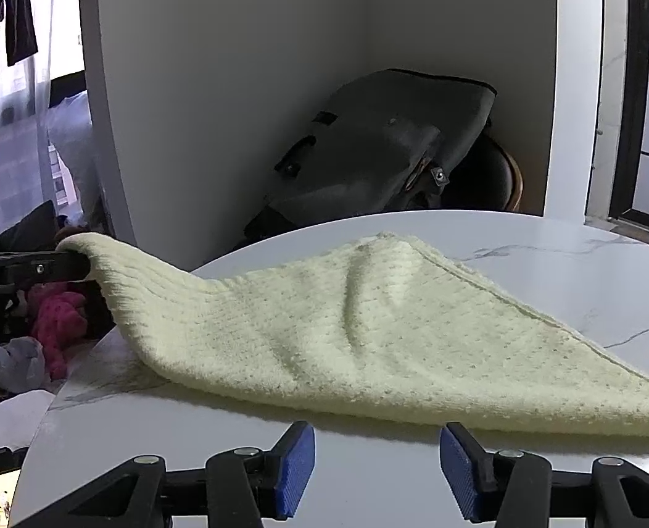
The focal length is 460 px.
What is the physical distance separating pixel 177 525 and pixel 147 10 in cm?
84.2

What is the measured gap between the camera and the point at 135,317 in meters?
0.261

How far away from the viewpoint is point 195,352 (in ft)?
0.879

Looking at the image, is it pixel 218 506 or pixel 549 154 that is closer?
pixel 218 506

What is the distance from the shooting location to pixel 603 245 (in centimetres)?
38.6

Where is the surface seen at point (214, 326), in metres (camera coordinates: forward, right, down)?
(0.298, -0.074, 0.040)

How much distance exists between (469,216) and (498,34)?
20.27 inches

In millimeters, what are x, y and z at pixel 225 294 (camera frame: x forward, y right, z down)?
(334, -73, 22)

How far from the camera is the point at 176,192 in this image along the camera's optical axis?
2.877 ft

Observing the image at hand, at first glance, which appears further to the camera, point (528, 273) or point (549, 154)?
point (549, 154)

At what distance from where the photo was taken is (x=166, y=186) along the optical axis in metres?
0.859

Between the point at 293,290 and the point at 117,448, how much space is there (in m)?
0.176

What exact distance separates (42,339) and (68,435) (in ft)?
5.018

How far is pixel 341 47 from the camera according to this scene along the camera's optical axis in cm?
97.7

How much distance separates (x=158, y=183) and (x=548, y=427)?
32.44 inches

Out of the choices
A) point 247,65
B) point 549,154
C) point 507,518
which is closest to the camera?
point 507,518

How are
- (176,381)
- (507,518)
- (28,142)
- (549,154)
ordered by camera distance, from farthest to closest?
(28,142) > (549,154) > (176,381) > (507,518)

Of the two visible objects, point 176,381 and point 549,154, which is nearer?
point 176,381

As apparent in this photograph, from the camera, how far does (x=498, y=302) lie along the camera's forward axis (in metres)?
0.306

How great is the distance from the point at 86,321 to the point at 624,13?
2.833 metres

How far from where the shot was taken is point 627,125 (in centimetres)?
198.6

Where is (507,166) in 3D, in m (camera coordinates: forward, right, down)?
(0.754, 0.317, -0.180)

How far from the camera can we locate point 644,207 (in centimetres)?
208.7
